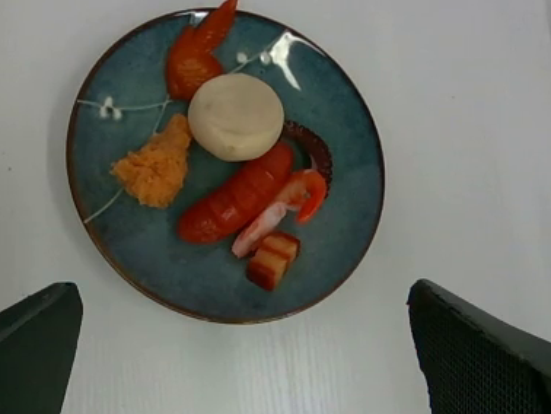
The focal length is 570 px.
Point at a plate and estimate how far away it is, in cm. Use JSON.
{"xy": [185, 267], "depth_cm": 35.2}
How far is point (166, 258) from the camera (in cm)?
34.9
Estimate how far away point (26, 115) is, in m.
0.361
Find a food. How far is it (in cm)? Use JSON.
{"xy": [233, 149], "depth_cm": 34.1}
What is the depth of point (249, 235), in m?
0.360
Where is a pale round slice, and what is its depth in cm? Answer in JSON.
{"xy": [233, 115], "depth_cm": 34.3}
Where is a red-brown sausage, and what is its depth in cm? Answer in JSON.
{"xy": [236, 201], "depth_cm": 35.0}
